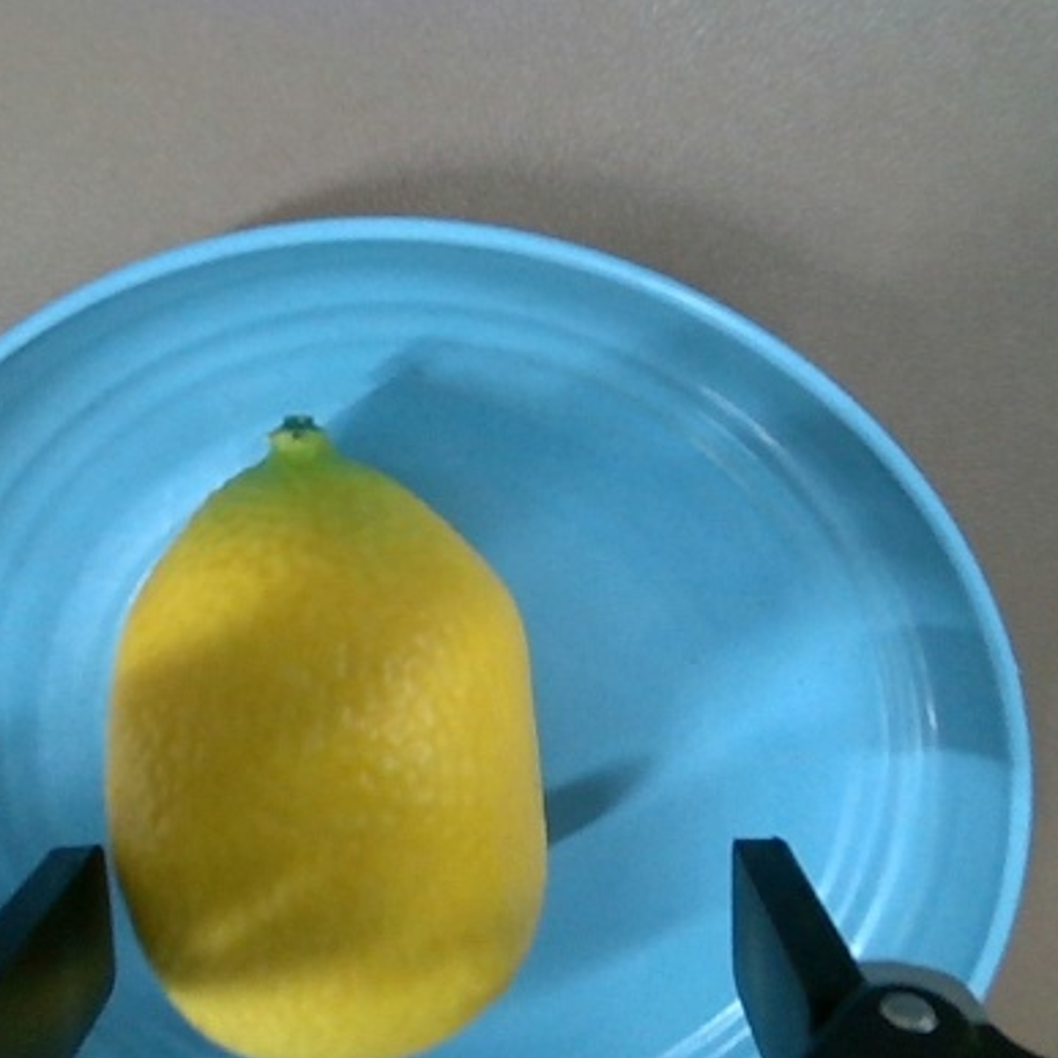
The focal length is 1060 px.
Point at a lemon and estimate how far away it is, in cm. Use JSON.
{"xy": [323, 758], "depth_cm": 12.3}
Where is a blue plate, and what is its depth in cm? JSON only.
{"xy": [764, 578], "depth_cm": 17.2}
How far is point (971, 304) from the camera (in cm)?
17.0
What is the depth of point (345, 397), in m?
0.167
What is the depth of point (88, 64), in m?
0.166
